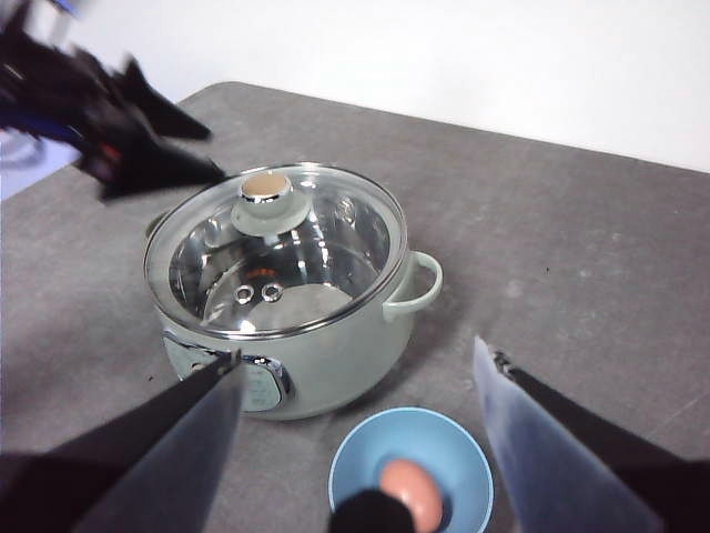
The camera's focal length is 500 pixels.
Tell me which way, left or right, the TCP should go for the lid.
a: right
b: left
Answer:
b: left
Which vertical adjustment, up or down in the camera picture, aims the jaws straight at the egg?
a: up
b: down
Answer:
b: down
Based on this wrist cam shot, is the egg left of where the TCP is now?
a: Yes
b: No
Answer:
b: No
